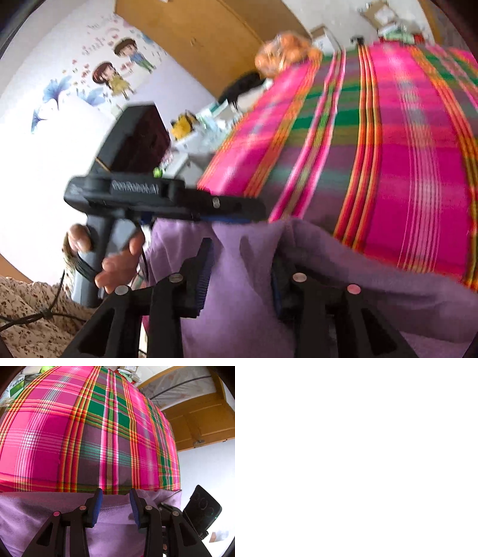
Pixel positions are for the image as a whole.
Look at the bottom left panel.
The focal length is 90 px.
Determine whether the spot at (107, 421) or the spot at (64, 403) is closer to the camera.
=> The spot at (64, 403).
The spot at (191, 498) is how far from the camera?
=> 12.6cm.
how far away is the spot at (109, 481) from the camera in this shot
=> 15.7cm.
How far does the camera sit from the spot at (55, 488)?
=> 10.1cm.
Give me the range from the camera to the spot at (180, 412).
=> 109.6cm.
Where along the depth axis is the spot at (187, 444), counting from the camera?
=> 93.4cm.
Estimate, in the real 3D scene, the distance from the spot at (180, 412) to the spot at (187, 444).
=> 70.0cm.
